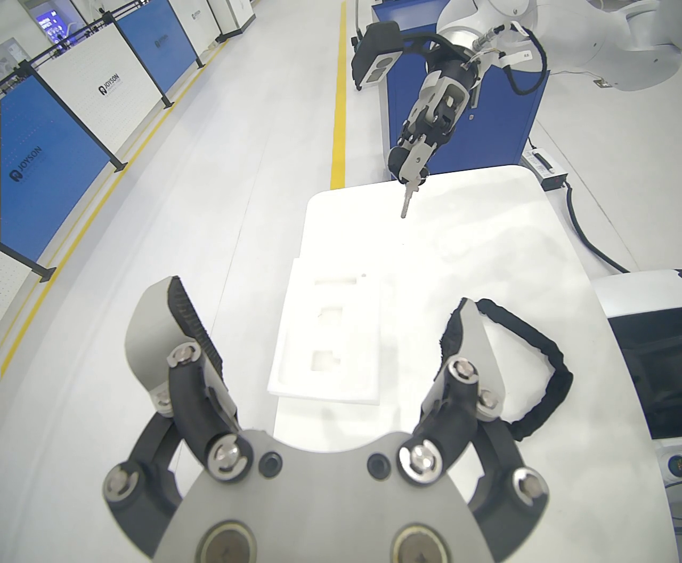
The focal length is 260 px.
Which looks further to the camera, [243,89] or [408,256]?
[243,89]

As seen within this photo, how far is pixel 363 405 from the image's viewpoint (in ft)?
1.462

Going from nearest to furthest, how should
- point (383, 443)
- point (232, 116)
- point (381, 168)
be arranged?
point (383, 443), point (381, 168), point (232, 116)

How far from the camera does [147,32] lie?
3017 millimetres

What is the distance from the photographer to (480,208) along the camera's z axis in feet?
1.973

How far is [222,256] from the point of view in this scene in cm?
160.1

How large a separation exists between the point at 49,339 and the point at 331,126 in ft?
8.567

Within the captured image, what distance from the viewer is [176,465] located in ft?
3.425

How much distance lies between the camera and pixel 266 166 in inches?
78.93

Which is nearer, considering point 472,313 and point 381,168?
point 472,313

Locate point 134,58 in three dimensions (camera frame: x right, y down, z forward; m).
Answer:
(-2.384, -2.813, 2.867)

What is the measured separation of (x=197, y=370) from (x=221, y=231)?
1825 mm

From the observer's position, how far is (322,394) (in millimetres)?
433

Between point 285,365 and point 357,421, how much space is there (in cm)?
16.0

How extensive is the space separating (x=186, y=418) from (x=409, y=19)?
1.301 metres

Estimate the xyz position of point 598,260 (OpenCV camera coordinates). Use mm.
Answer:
(1186, -109, 1036)

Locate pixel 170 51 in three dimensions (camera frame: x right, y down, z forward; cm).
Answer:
(-227.0, -340.4, 343.1)

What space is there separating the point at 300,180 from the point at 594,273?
1.696m

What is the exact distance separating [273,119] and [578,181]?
240.2 cm

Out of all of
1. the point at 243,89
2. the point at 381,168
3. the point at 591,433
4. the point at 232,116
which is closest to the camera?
the point at 591,433

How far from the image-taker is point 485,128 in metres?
1.066

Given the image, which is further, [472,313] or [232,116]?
[232,116]

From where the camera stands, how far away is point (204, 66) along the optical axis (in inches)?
159.54
